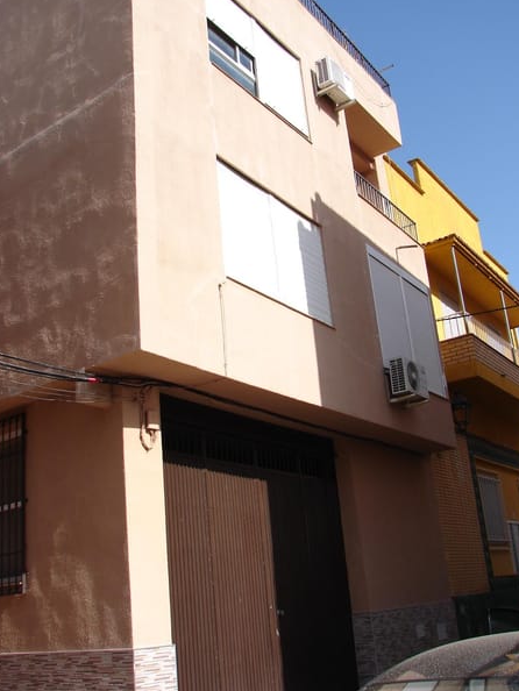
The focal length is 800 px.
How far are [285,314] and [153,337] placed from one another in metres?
2.71

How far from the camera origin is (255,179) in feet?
33.8

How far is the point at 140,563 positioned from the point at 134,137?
4.32 metres

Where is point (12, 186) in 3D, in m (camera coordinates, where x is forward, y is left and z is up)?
(9.59, 2.98, 1.91)

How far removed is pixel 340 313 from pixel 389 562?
3.92m

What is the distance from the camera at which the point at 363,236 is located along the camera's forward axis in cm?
1291

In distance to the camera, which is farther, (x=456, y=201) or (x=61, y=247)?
(x=456, y=201)

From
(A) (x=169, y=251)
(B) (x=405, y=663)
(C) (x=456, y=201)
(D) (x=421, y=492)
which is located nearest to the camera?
(B) (x=405, y=663)

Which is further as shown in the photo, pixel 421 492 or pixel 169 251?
pixel 421 492

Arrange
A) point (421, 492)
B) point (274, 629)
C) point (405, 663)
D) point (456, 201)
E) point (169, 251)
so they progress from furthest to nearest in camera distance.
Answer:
point (456, 201), point (421, 492), point (274, 629), point (169, 251), point (405, 663)

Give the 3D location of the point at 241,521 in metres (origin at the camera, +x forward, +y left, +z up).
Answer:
(9.94, 0.22, -2.19)

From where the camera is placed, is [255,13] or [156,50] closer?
[156,50]

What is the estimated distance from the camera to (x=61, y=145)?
9140 mm

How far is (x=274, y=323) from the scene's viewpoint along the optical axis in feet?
31.9

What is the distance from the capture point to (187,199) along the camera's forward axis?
877 centimetres

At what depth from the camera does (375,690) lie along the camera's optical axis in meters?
3.76

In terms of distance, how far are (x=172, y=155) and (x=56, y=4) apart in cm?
289

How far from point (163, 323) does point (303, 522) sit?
451cm

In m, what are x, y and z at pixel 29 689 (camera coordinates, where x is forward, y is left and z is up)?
(7.90, 2.27, -3.39)

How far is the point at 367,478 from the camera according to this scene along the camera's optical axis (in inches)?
489

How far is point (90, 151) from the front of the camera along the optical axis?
8.75 meters

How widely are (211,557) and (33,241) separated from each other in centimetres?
417

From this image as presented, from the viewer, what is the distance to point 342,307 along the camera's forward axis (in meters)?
11.5
